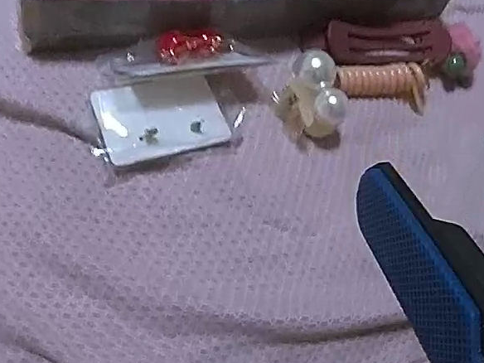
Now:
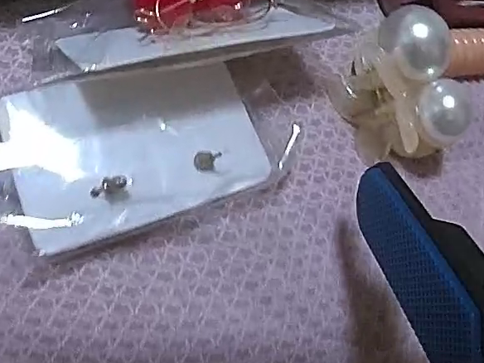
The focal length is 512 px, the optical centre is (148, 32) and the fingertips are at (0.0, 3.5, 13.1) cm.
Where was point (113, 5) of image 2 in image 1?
[147, 49]
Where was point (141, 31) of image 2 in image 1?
[162, 62]
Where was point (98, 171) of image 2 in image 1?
[142, 128]
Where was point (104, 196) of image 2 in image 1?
[145, 140]
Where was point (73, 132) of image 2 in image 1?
[129, 110]
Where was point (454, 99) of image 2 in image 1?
[336, 98]
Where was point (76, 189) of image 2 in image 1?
[132, 137]
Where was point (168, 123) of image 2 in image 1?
[176, 106]
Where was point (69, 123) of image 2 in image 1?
[127, 105]
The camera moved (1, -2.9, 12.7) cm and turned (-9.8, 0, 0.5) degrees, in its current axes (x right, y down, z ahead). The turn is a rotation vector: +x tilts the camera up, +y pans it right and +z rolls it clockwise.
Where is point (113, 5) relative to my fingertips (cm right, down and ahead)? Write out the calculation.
In image 1: (147, 49)
Lens distortion: small
Corrected for the turn = (147, 49) rotated by (9.8, 0, -0.5) degrees = (147, -39)
Disparity in y = -39 - 5 = -44 px
Pixels from centre = -39 - 32 = -71 px
Depth = (focal length * move down - pixels from centre * move ahead) / disparity = (512 * (-2.9) - (-71) * 12.7) / (-44) = (-1484.8 - (-901.7)) / (-44) = -583.1 / (-44) = 13.3 cm
Right of the camera = (x - centre x) * depth / focal length = (113 - 148) * 13.3 / 512 = -0.9 cm
Down from the camera = (y - centre y) * depth / focal length = (5 - 32) * 13.3 / 512 = -0.7 cm
Offset = (right, down, depth) - fingertips = (-0.9, -0.7, 13.3) - (0.0, 3.5, 13.1) = (-0.9, -4.2, 0.2) cm
Is that point where the fingertips would close? no
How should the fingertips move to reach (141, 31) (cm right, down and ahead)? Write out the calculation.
In image 1: (162, 62)
Lens distortion: small
Corrected for the turn = (162, 62) rotated by (9.8, 0, -0.5) degrees = (162, -26)
Disparity in y = -26 - 31 = -57 px
Pixels from centre = -26 - 32 = -58 px
Depth = (focal length * move down - pixels from centre * move ahead) / disparity = (512 * (-2.9) - (-58) * 12.7) / (-57) = (-1484.8 - (-736.6)) / (-57) = -748.2 / (-57) = 13.1 cm
Right of the camera = (x - centre x) * depth / focal length = (141 - 148) * 13.1 / 512 = -0.2 cm
Down from the camera = (y - centre y) * depth / focal length = (31 - 32) * 13.1 / 512 = 0.0 cm
Offset = (right, down, depth) - fingertips = (-0.2, 0.0, 13.1) - (0.0, 3.5, 13.1) = (-0.2, -3.5, 0.0) cm
Is that point where the fingertips would close? no
